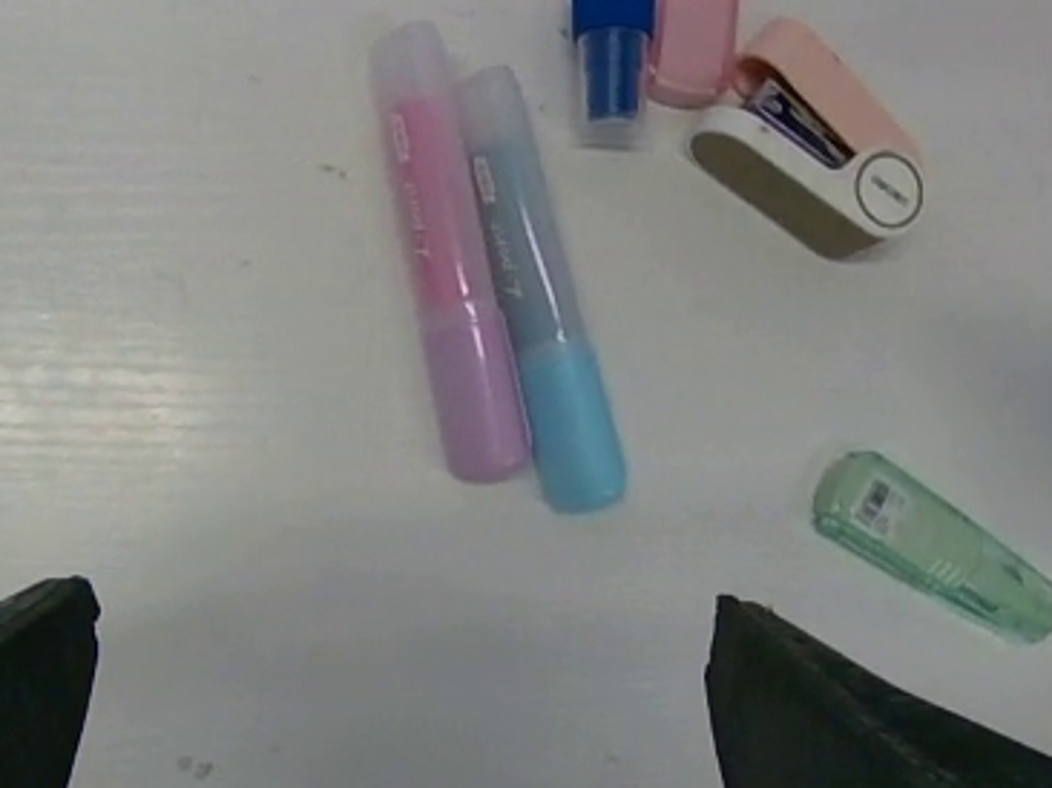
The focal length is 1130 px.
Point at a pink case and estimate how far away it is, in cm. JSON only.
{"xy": [699, 18], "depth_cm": 30.7}
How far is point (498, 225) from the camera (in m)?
0.292
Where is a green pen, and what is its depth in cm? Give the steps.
Location: (878, 510)
Edge pixels: (918, 589), (962, 515)
Size in pixels = √((962 − 918)² + (589 − 515)²) = 86 px
Real size ≈ 2.5 cm
Depth = focal length × real size ÷ size in pixels = 1130 × 2.5 ÷ 86 = 32.8 cm
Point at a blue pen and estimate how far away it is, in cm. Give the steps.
Location: (559, 366)
Edge pixels: (475, 76), (593, 509)
Size in pixels = √((593 − 475)² + (509 − 76)²) = 449 px
Real size ≈ 11.6 cm
Depth = focal length × real size ÷ size in pixels = 1130 × 11.6 ÷ 449 = 29.2 cm
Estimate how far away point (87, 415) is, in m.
0.284
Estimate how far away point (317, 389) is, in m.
0.296
